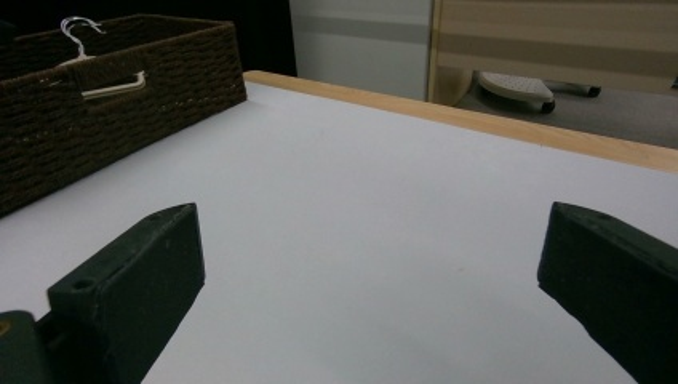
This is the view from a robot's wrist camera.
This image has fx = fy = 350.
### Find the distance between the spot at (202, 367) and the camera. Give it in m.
0.220 m

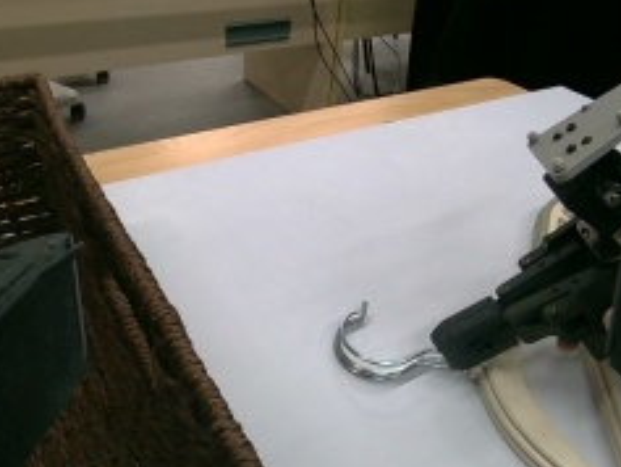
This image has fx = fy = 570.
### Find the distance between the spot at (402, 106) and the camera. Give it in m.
0.693 m

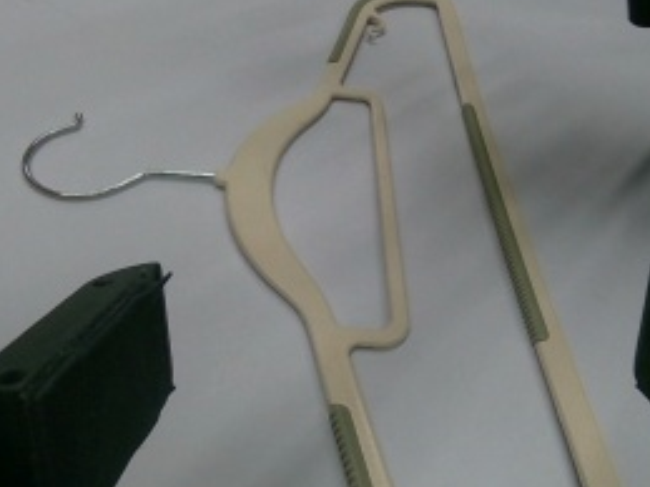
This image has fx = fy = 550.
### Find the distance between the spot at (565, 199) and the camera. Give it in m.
0.252 m

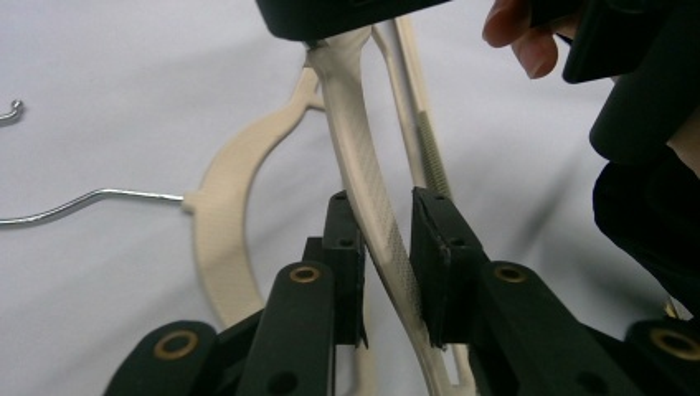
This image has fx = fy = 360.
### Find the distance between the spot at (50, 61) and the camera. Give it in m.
0.154 m

